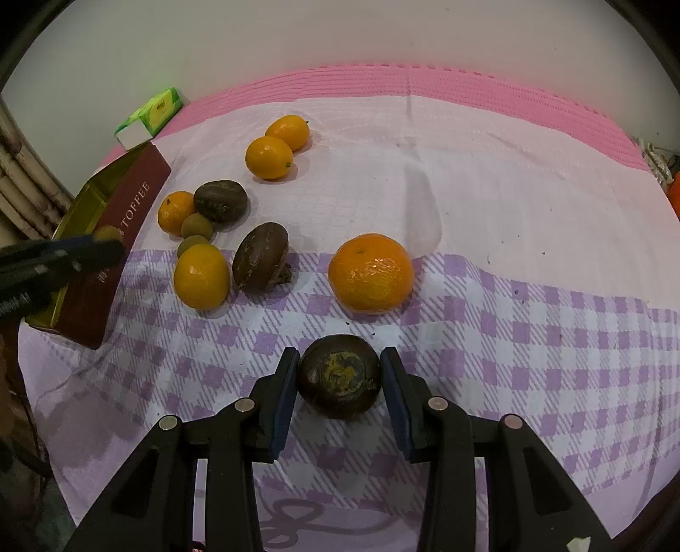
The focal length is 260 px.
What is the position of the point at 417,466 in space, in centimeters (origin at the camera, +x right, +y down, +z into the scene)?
(3.5, 7.9, 9.3)

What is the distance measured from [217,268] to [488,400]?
0.159 metres

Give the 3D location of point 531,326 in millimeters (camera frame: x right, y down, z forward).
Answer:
(110, 22, 118)

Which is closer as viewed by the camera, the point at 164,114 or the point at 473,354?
the point at 473,354

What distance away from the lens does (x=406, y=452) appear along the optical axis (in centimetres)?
6.6

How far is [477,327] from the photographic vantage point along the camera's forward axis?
114mm

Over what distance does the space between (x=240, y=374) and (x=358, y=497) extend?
90 mm

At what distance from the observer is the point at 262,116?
265 mm

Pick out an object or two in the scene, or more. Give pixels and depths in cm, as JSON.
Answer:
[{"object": "dark brown round fruit", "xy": [339, 380], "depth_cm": 10.2}]

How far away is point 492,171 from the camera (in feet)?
0.561

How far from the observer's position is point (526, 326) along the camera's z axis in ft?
0.391

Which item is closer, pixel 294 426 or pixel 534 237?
pixel 294 426

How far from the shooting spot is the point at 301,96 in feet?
0.916

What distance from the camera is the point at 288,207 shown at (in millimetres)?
180

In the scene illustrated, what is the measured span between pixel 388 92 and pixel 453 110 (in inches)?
3.41

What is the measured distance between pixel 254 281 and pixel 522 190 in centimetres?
20.6

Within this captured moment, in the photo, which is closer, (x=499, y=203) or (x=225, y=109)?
(x=499, y=203)

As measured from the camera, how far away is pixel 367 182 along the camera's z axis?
0.591 feet
